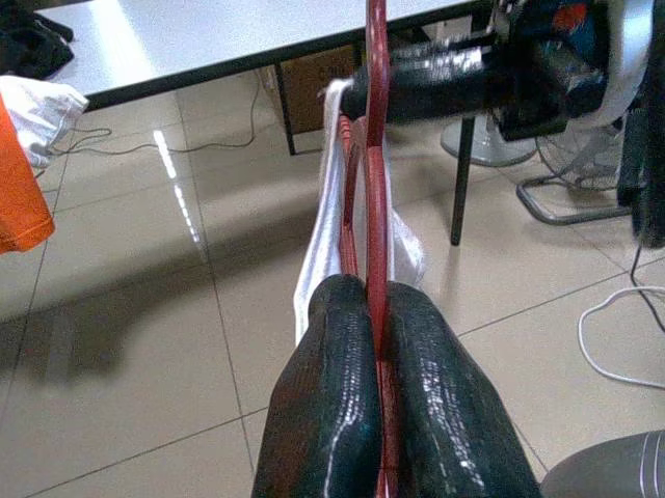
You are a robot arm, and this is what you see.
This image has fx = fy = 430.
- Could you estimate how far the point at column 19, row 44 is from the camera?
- 64.0 centimeters.
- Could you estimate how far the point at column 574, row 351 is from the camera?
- 99.5 centimeters.
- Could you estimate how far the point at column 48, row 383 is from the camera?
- 101.1 centimeters.
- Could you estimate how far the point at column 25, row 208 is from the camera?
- 59.2 centimeters.
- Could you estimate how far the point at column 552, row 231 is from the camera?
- 127.1 centimeters.
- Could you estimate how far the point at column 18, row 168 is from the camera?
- 56.9 centimeters.
